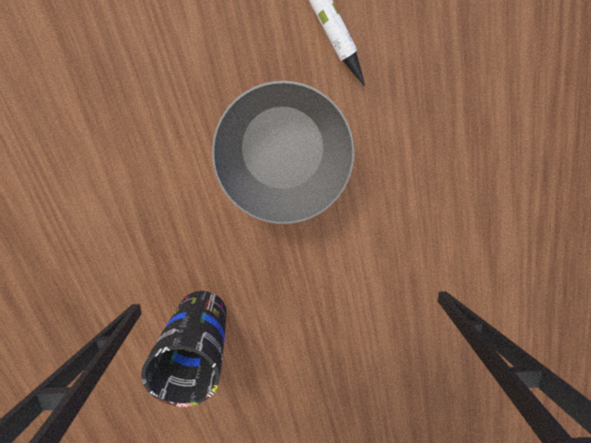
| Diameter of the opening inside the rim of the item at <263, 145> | 0.081 m |
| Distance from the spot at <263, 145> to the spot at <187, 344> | 0.135 m |
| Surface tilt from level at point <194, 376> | 86 deg |
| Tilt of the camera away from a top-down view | 20 deg |
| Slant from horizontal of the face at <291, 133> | 0 deg |
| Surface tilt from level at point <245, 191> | 66 deg |
